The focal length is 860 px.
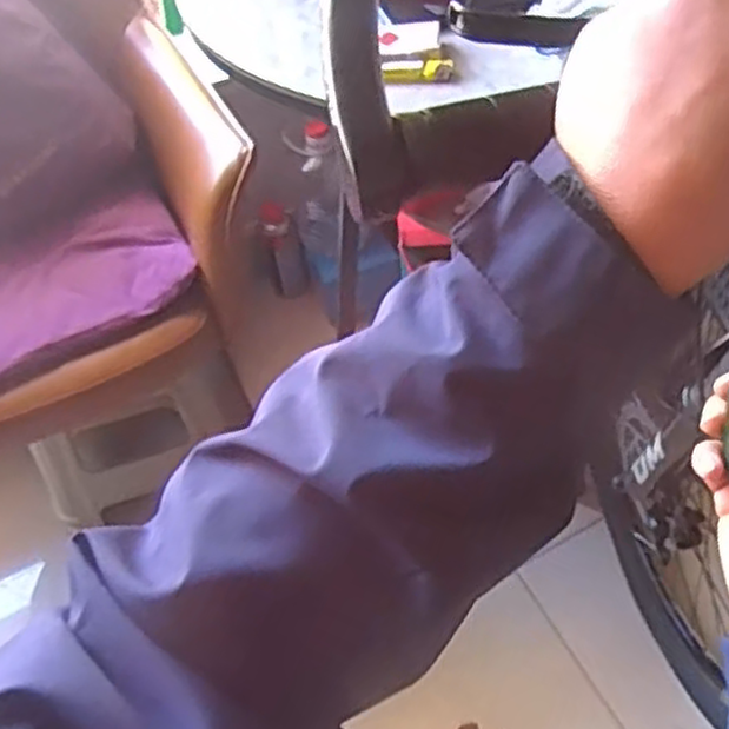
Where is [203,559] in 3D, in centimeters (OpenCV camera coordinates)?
(-5.1, 6.2, 29.7)

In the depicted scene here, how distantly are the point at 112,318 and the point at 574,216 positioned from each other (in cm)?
75.8

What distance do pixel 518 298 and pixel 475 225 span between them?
2.7 centimetres

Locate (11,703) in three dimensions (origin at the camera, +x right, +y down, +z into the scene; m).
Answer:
(-0.099, 0.096, 0.275)

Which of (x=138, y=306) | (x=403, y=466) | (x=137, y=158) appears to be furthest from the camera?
(x=137, y=158)

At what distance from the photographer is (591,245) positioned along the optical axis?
24.8cm

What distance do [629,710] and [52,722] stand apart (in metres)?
0.869

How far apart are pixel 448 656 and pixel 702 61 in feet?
3.093

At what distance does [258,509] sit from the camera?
0.990 feet

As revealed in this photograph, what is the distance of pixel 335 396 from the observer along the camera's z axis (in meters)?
0.297

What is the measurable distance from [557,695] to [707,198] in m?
0.906

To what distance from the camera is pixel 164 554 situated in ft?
1.043

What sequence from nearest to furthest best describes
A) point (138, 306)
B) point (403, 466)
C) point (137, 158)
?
point (403, 466), point (138, 306), point (137, 158)

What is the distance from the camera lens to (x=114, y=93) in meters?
1.008

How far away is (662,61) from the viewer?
0.255 metres

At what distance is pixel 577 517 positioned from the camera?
1.206 m

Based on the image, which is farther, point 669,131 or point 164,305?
point 164,305

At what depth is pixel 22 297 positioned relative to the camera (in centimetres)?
94.4

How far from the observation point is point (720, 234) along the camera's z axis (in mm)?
259

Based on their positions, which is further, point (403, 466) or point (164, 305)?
point (164, 305)

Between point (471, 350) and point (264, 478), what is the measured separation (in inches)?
3.54

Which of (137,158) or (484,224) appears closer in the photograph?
(484,224)

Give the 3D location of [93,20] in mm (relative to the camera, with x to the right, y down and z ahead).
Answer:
(-316, -408, 1026)
